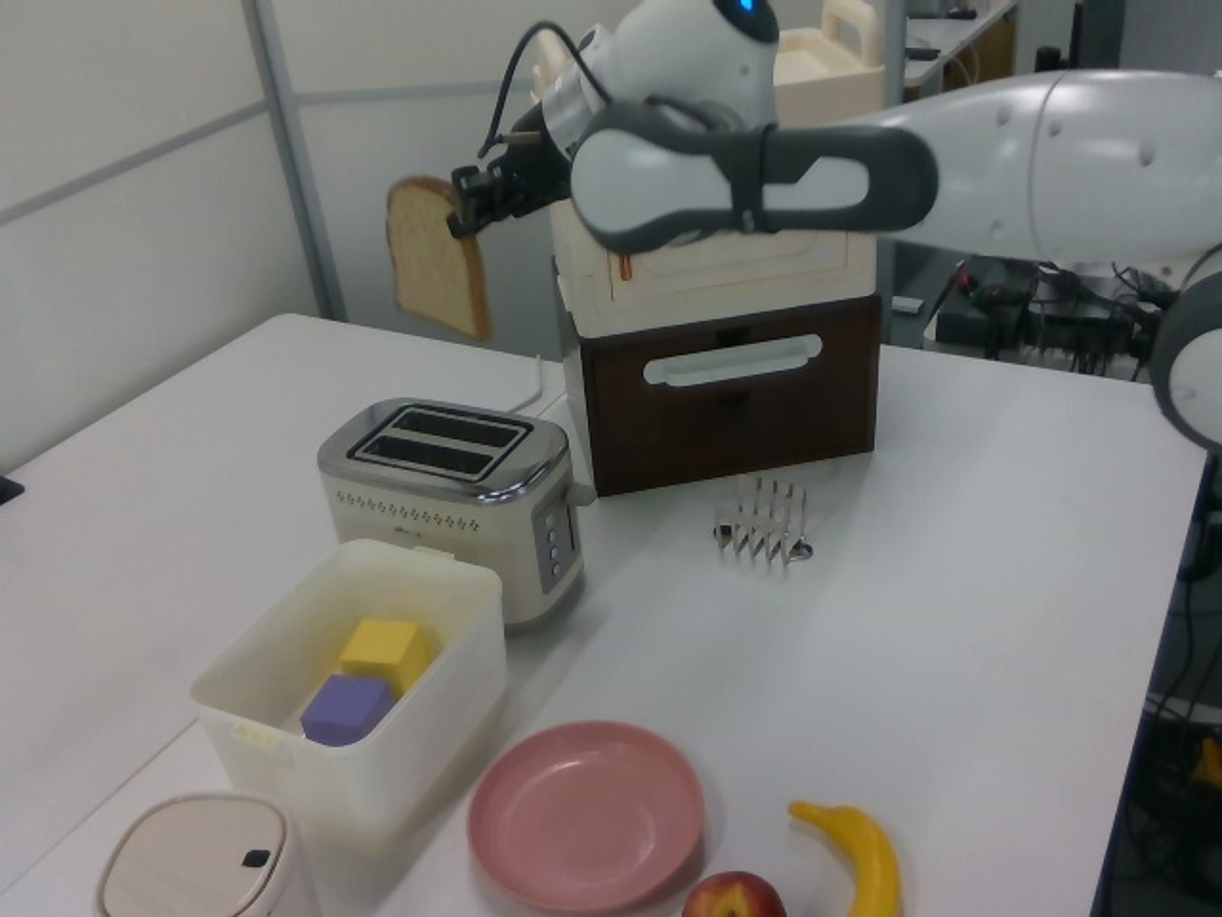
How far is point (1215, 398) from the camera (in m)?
0.587
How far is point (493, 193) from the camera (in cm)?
98.4
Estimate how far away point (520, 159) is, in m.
0.941
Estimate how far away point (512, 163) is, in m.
0.948
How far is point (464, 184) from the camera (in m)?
0.958
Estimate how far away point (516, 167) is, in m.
0.947
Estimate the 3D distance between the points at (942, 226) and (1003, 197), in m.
0.038
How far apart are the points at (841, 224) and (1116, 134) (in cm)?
15.6
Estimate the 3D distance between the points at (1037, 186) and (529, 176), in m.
0.429
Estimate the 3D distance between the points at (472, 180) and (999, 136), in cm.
45.2
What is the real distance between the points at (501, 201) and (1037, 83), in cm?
47.1
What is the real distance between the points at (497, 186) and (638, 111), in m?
0.231
